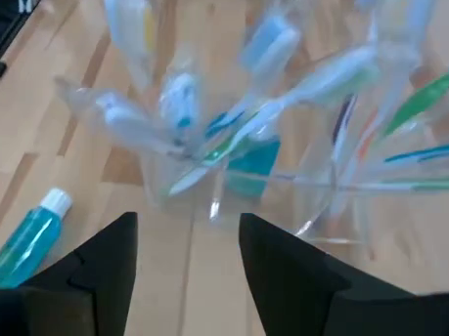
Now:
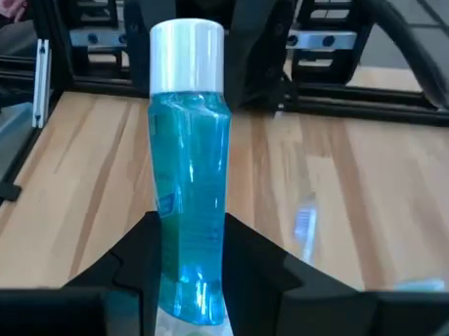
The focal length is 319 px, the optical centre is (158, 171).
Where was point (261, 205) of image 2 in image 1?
[291, 66]
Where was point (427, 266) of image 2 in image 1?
out of view
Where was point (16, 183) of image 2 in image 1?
[1, 60]
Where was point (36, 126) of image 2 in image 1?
[24, 11]
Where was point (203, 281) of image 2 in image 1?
moved
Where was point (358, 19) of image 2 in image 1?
moved
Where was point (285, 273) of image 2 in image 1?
on the gripper
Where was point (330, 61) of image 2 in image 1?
moved
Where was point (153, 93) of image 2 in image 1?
moved
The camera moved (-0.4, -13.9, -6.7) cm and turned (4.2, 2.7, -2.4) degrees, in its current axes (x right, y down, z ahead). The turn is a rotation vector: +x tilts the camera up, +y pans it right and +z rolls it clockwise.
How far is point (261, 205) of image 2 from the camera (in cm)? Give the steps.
Match in image 1: (291, 66)
Lens distortion: small
Corrected for the turn = (291, 66) rotated by (-4.2, -2.7, 2.4) degrees = (275, 98)
Parallax in y = 98 - 205 = -107 px
Pixels from centre = 98 - 171 = -73 px
Depth = (focal length × move down - pixels from centre × move ahead) / parallax = (319 × (-13.9) - (-73) × (-6.7)) / (-107) = (-4434.1 - 489.1) / (-107) = -4923.2 / (-107) = 46.0 cm
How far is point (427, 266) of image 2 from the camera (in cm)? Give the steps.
Match in image 1: out of view, so can't triangulate
Depth ≈ 39.7 cm
